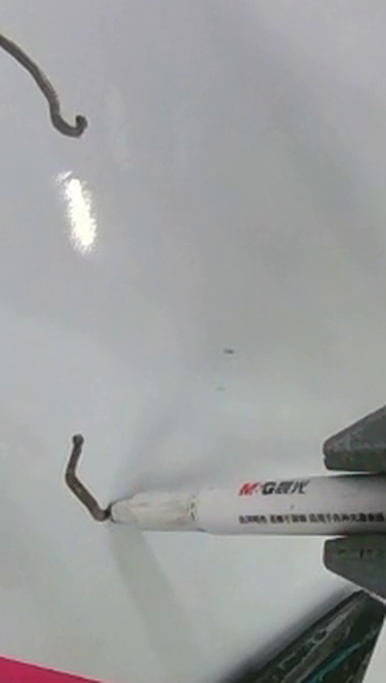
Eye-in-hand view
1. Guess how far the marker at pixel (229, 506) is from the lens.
153mm.
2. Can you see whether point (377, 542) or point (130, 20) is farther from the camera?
Point (130, 20).
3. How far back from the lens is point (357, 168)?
215mm.
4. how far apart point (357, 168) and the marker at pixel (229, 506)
100mm.
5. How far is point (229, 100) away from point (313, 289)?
47mm.
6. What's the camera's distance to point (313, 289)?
210mm.
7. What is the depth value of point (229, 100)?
193mm.
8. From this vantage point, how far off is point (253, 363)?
201mm.
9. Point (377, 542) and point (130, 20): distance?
119mm.
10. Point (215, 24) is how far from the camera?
191mm.
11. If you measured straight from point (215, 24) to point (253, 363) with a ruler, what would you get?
71mm.
